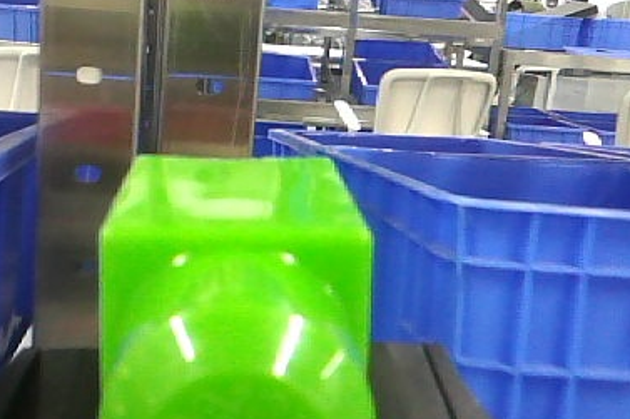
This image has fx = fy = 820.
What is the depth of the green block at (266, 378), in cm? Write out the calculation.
True span ~ 2.8 cm
Edges: (99, 378), (370, 378)
Span in pixels = 370 - 99 = 271 px
Depth = focal length * true span / span in pixels = 820 * 2.8 / 271 = 8.5 cm
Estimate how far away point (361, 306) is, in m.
0.093
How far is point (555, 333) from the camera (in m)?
0.376
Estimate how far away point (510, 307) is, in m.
0.374
